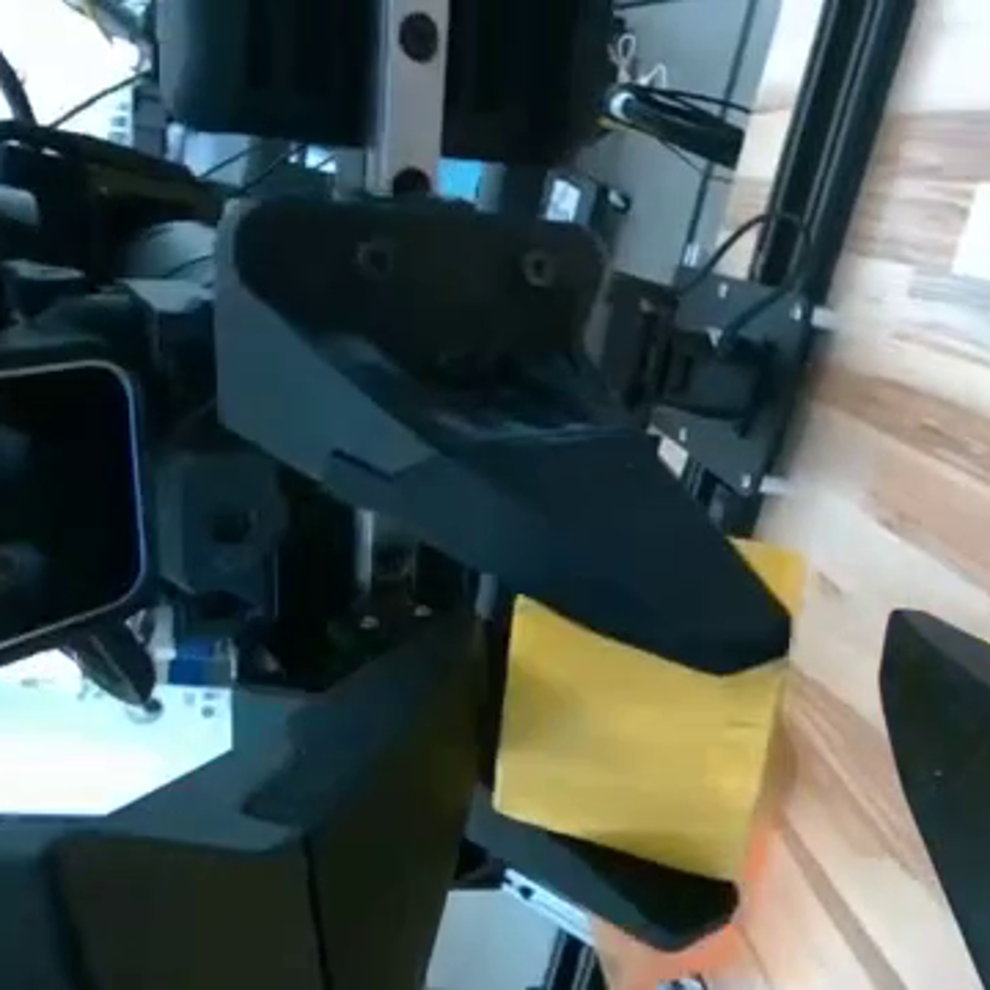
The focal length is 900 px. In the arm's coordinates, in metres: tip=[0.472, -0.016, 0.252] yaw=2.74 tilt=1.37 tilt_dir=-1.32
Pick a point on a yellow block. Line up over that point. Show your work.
Yellow block: pixel (633, 730)
Spot straight below the gripper: (690, 655)
Offset right in the picture: about 0.002 m
Offset up in the picture: about -0.011 m
Picture right, in the arm's axes = (cos(yaw), sin(yaw)) = (cos(2.74), sin(2.74)) = (-0.920, 0.391)
Picture up, in the arm's axes = (-sin(yaw), cos(yaw)) = (-0.391, -0.920)
Move = offset right * picture right + offset up * picture up = 0.002 * (-0.920, 0.391) + (-0.011) * (-0.391, -0.920) = (0.002, 0.011) m
Target = tip + move = (0.472, -0.016) + (0.002, 0.011) = (0.474, -0.005) m
Length of the move = sqrt(0.002^2 + 0.011^2) = 0.011 m
Lined up before the move (within 0.02 m)? 0.011 < 0.02, so yes
